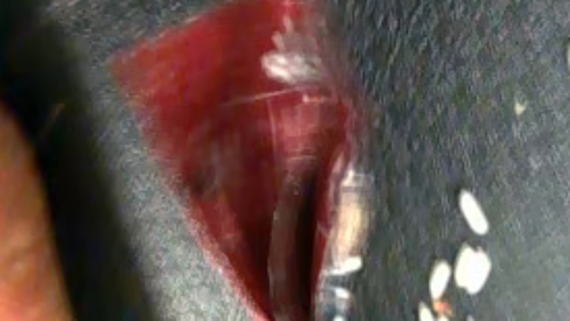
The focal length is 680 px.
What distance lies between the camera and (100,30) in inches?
4.06

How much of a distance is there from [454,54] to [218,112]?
36mm

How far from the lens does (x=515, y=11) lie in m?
0.087

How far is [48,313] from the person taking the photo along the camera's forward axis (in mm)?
111

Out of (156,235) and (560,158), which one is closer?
(560,158)

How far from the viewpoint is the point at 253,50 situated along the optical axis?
0.098 metres

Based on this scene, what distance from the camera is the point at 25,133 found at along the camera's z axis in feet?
0.367

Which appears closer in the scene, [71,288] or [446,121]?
[446,121]

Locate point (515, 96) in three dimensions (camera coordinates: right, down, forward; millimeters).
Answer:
(32, -9, 91)

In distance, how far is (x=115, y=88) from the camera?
106 mm

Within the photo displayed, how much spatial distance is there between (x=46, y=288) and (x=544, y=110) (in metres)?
0.081

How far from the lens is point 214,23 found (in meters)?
0.098

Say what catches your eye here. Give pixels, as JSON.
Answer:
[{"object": "small red wrapper", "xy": [249, 135]}]

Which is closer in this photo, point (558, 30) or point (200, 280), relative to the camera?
point (558, 30)

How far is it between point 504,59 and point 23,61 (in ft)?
0.240

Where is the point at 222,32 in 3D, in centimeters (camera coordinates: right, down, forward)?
(-0.9, -1.9, 9.8)

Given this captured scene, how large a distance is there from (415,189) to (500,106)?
0.018 m

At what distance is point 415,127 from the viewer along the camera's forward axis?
0.317 feet
